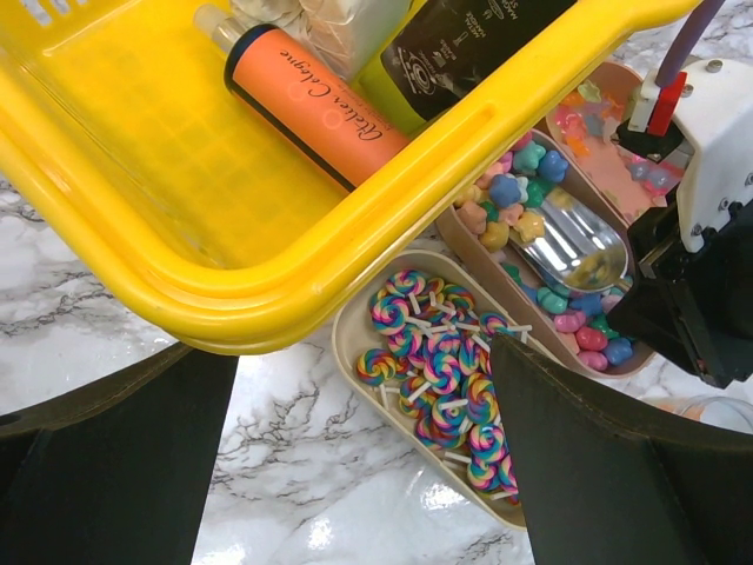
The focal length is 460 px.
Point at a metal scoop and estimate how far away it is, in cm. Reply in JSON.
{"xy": [581, 252], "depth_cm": 32.3}
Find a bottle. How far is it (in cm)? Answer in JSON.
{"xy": [273, 73], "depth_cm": 28.8}
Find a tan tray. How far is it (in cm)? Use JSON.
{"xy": [490, 273], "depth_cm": 30.6}
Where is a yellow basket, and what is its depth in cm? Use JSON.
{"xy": [192, 208], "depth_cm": 31.4}
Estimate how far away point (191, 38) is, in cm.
34.0
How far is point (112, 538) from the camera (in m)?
0.081
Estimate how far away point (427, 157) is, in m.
0.088
